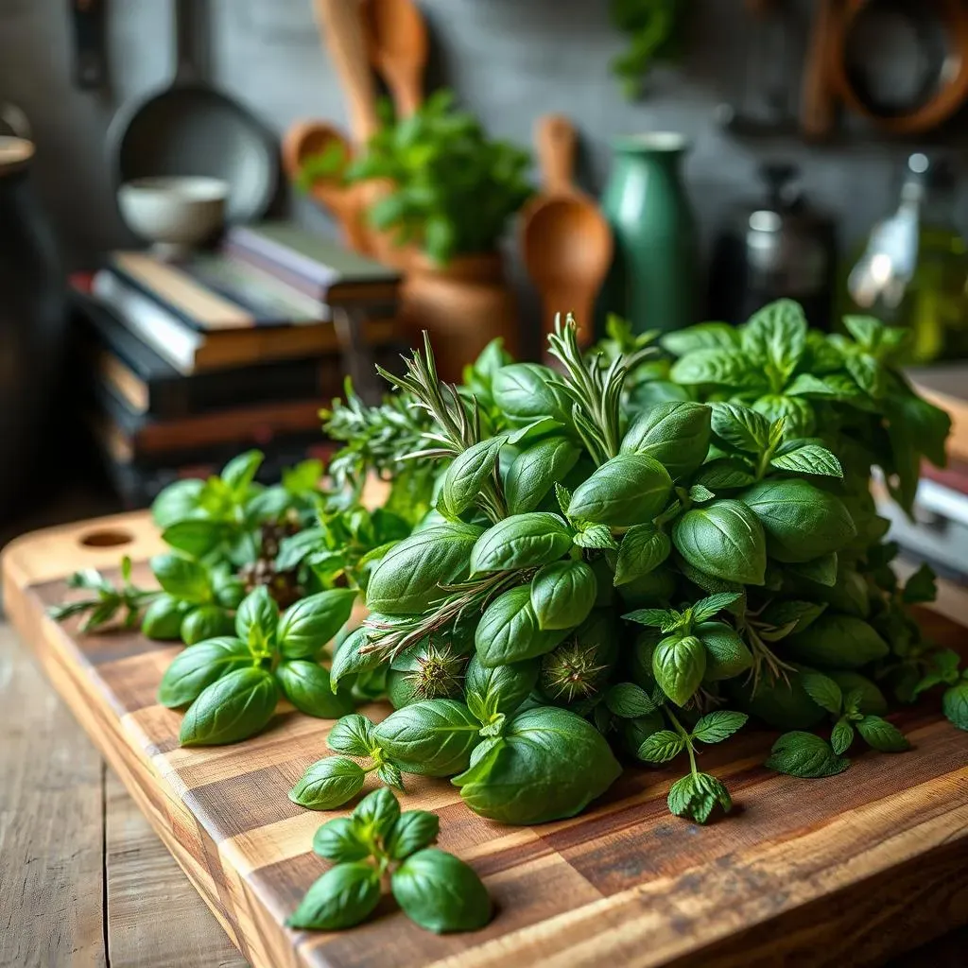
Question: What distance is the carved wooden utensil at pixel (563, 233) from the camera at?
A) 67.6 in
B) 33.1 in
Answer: A) 67.6 in

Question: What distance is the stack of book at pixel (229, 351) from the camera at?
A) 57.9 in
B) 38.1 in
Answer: A) 57.9 in

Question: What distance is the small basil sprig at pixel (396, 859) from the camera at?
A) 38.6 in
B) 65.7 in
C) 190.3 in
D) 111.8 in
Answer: A) 38.6 in

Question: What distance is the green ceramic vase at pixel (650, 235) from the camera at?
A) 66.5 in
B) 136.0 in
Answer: A) 66.5 in

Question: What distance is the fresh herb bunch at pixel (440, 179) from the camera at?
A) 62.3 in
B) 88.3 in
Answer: A) 62.3 in

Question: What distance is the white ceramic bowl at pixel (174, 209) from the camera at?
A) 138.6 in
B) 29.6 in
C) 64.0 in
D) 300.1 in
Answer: C) 64.0 in

